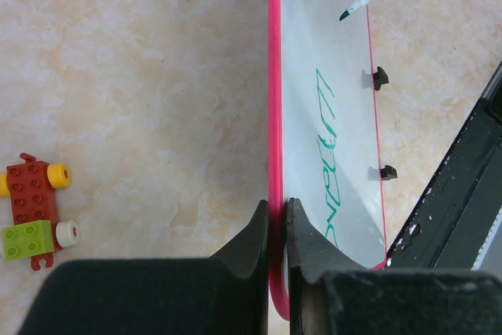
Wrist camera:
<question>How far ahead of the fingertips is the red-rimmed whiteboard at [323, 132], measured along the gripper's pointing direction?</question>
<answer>7.6 cm.</answer>
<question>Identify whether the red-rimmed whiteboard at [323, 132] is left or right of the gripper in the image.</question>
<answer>Right.</answer>
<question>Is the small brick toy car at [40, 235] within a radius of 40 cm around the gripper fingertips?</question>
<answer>Yes.</answer>
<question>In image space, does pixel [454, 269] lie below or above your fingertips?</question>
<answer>Below.</answer>
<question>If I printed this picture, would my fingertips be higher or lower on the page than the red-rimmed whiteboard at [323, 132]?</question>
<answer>Lower.</answer>
